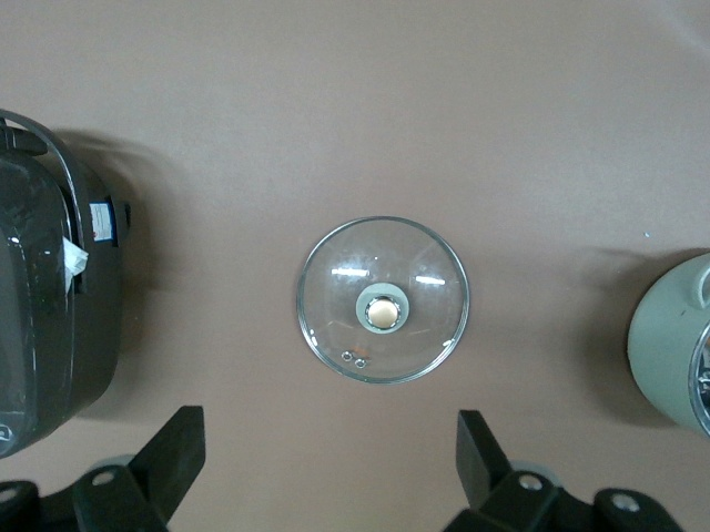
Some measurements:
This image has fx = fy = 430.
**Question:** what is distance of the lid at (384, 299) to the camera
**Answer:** 21.4 inches

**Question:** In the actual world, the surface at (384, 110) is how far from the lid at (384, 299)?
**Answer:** 10.0 inches

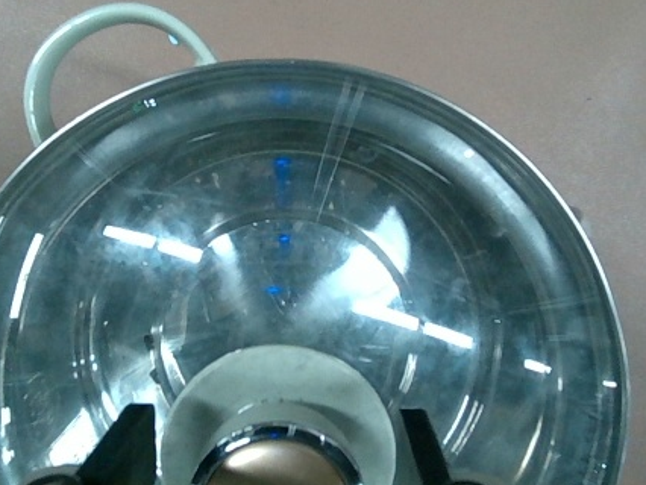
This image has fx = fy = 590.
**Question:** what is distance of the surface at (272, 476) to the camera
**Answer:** 5.8 inches

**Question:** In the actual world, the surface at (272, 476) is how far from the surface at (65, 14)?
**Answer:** 11.0 inches

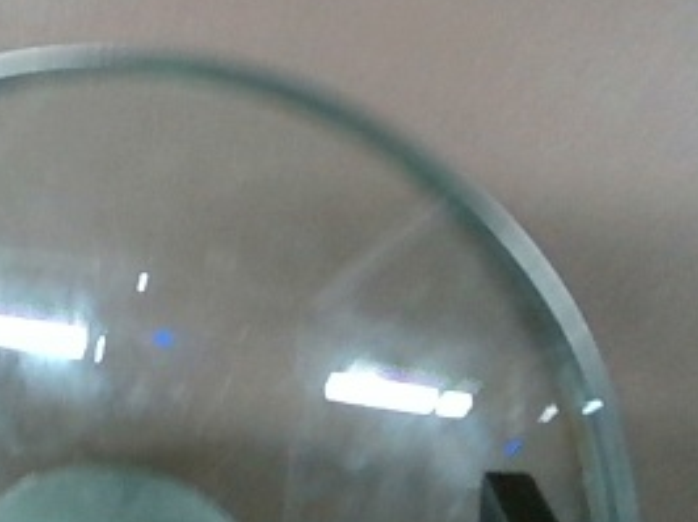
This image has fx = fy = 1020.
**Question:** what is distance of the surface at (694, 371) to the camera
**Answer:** 10.3 inches

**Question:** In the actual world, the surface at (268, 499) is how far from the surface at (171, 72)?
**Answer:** 4.2 inches

